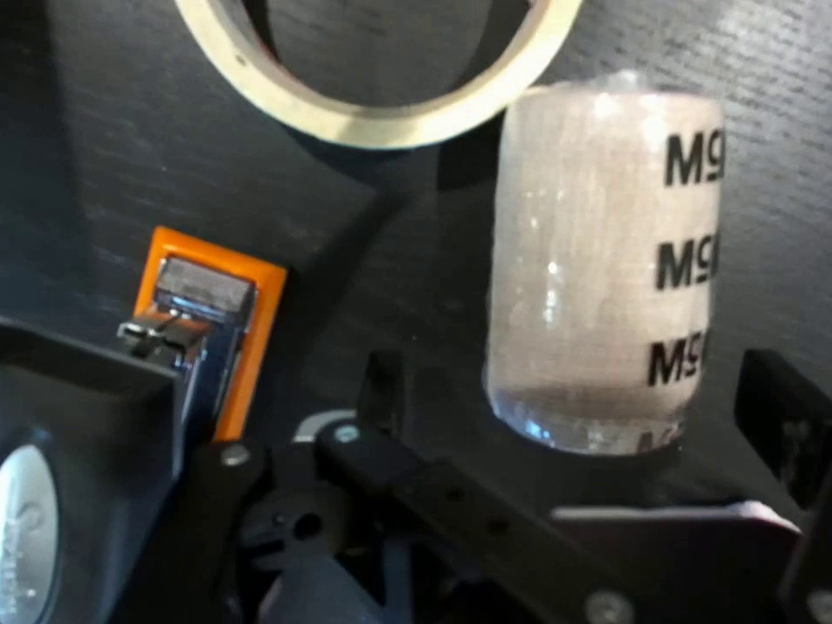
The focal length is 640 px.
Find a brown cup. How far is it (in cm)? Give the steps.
Location: (604, 269)
Endpoints: (492, 256), (718, 270)
Size in the image = √((718 - 492)² + (270 - 256)²) = 226 px
Real size ≈ 5.0 cm
Distance from the camera = focal length · real size / size in the image = 640 · 5.0 / 226 = 14.2 cm
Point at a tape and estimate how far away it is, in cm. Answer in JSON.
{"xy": [379, 126], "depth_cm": 14.5}
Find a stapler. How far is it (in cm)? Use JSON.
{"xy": [98, 451], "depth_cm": 10.1}
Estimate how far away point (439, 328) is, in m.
0.183
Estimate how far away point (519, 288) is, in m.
0.140
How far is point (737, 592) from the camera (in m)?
0.083
